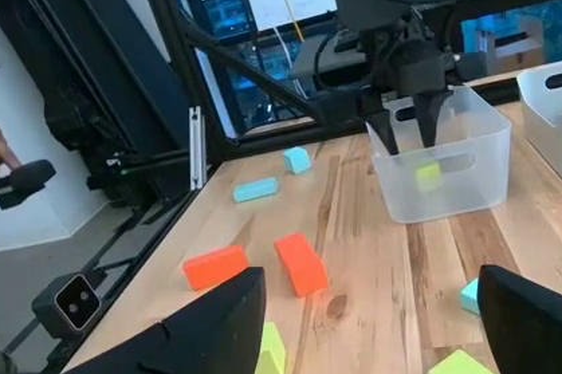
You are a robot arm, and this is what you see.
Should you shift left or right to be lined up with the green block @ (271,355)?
Left.

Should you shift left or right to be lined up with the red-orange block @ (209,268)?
Left.

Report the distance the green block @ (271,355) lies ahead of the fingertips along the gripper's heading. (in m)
0.156 m.

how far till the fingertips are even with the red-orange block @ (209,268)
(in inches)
11.6 in.

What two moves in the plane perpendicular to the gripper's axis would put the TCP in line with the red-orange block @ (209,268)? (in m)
Left by 0.139 m, down by 0.156 m.

